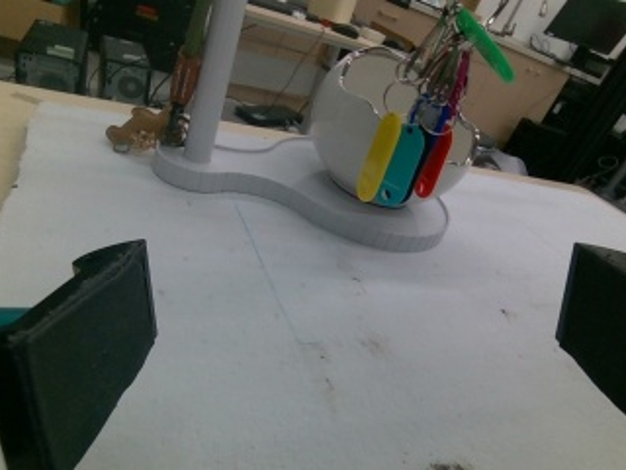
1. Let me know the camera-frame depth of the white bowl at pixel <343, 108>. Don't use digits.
Twelve inches
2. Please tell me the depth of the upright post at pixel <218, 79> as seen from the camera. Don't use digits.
Eleven inches
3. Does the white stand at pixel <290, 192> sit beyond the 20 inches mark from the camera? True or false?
False
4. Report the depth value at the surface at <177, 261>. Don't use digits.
Nine inches
